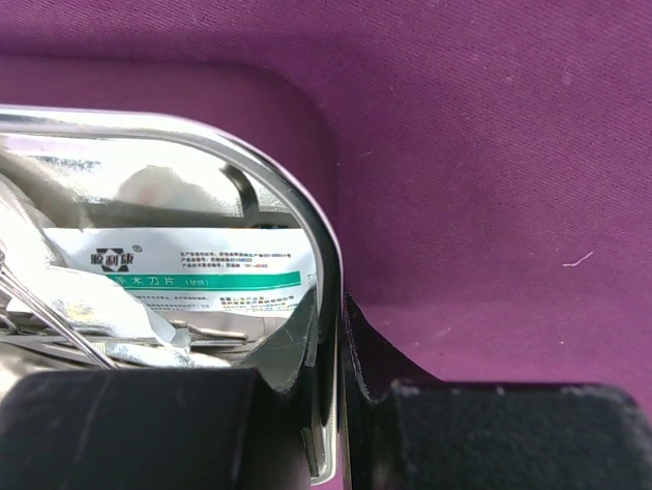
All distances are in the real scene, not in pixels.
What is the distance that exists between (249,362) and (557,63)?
3.50 inches

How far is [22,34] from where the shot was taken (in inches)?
4.02

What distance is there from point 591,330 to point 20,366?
231 millimetres

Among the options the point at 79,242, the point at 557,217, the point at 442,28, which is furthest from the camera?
the point at 79,242

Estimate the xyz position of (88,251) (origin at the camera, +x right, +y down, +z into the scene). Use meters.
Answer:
(-0.078, 0.002, 0.134)

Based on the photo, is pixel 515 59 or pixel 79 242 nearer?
pixel 515 59

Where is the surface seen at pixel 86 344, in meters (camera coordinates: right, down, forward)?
(-0.094, 0.039, 0.160)

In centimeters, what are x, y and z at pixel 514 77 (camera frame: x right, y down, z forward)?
(4.1, -3.6, 8.7)

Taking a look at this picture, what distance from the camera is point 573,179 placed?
3.94 inches

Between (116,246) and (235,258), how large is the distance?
3.9 centimetres

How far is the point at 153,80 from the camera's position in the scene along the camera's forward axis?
9.3cm

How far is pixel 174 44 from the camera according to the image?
96 millimetres

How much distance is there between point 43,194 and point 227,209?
5.7 cm

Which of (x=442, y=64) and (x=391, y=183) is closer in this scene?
(x=442, y=64)

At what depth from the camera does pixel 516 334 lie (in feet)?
0.469

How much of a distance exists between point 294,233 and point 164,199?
38 millimetres

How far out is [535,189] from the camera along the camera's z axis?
104 mm

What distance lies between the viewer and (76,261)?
0.451ft

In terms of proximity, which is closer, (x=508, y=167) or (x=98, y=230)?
(x=508, y=167)

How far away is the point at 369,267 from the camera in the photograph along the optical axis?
0.440 ft

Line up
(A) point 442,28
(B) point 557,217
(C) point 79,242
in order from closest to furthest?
1. (A) point 442,28
2. (B) point 557,217
3. (C) point 79,242

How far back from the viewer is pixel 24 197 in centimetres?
12.3
